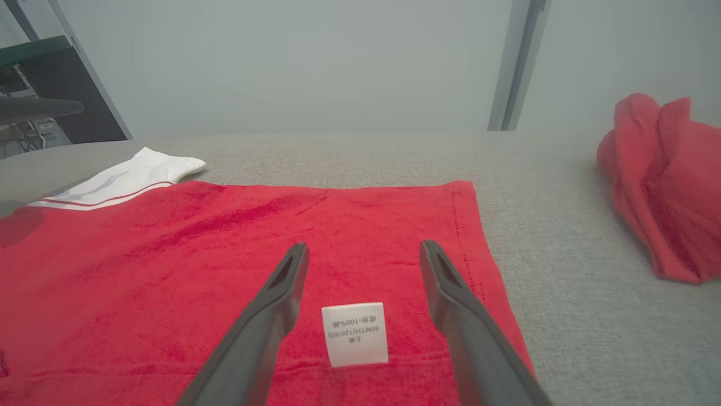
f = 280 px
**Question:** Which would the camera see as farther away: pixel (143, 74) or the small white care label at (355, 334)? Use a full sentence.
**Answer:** Of pixel (143, 74) and the small white care label at (355, 334), the one farther from the camera is pixel (143, 74).

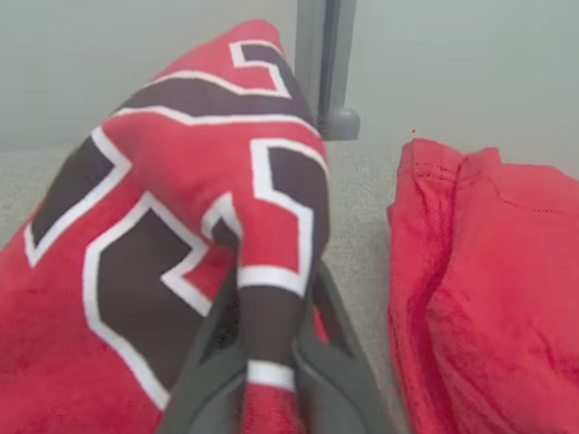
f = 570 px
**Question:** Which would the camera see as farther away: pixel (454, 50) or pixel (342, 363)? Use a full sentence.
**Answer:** Of pixel (454, 50) and pixel (342, 363), the one farther from the camera is pixel (454, 50).

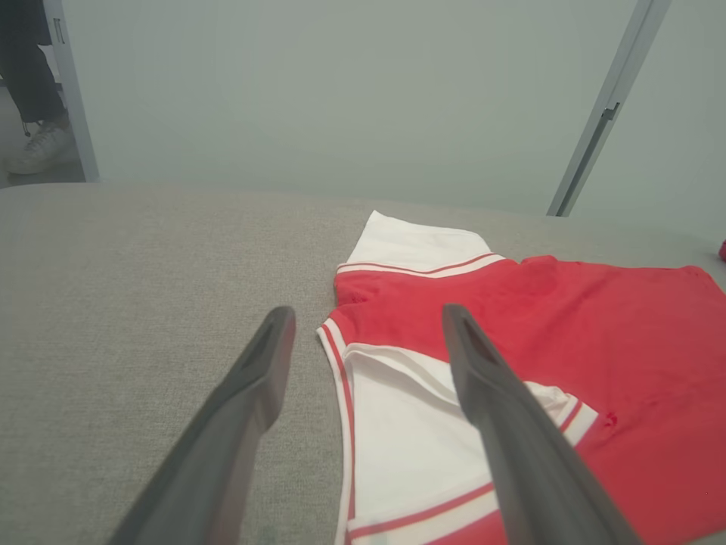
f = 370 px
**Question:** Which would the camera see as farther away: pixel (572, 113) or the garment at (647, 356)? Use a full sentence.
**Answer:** Of pixel (572, 113) and the garment at (647, 356), the one farther from the camera is pixel (572, 113).

